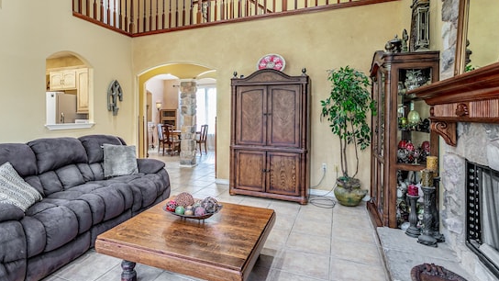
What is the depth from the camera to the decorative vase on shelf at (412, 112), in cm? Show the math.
Edges: (410, 103), (419, 122)
Physical size parallel to the image plane ≈ 21.5 cm
Size in pixels = √((419 - 410)² + (122 - 103)²) = 21 px
Focal length ≈ 270 px
Distance from the camera = focal length · physical size / size in pixels = 270 · 21.5 / 21 = 276.4 cm
